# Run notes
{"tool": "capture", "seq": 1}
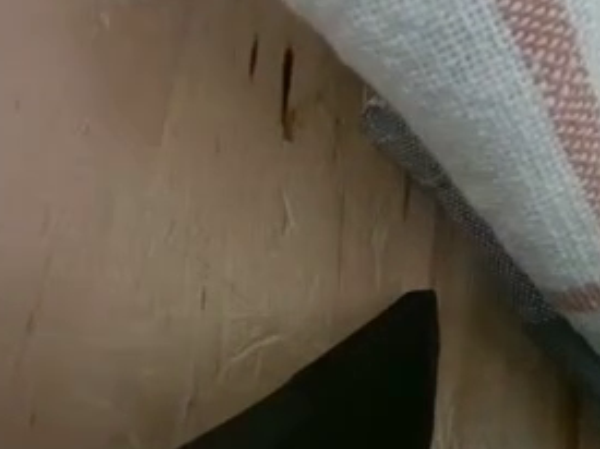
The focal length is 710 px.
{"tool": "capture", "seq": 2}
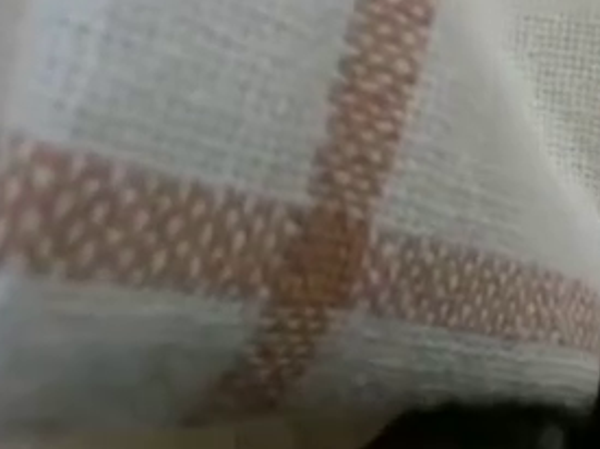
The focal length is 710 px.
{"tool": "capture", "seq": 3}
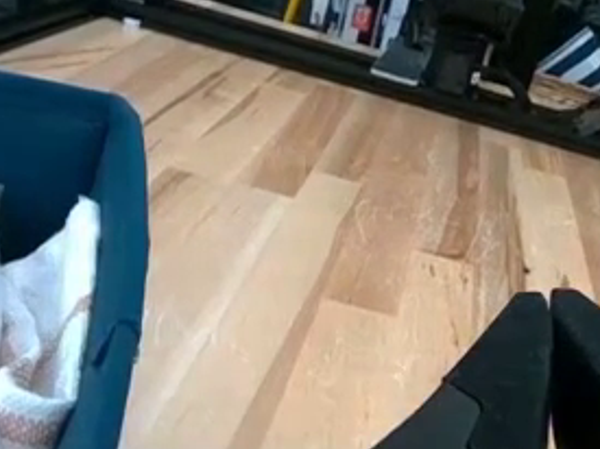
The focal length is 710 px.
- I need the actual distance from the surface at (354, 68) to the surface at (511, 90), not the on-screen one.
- 7.1 inches
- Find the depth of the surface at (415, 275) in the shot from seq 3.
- 17.3 inches
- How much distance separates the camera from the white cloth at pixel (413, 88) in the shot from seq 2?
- 3.0 inches
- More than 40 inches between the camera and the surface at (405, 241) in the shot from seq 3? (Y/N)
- N
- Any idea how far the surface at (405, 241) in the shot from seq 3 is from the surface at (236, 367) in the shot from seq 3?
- 6.8 inches
